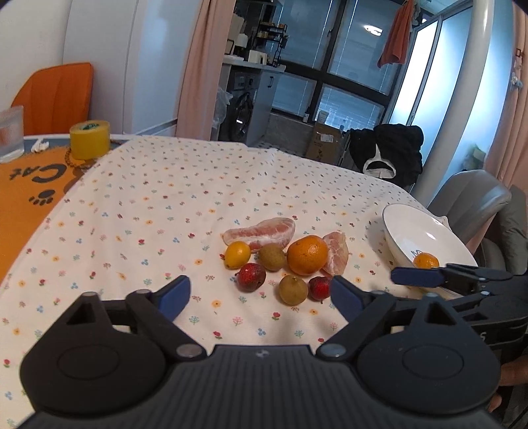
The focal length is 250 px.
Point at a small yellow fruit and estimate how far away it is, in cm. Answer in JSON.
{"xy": [237, 253], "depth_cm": 23.4}
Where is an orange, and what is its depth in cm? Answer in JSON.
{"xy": [307, 256], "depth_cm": 23.5}
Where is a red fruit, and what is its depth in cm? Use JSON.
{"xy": [251, 274], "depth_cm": 21.2}
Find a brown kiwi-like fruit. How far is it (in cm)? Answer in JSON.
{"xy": [292, 286], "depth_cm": 21.3}
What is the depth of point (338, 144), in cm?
237.4
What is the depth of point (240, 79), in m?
1.533
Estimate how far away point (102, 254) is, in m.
0.194
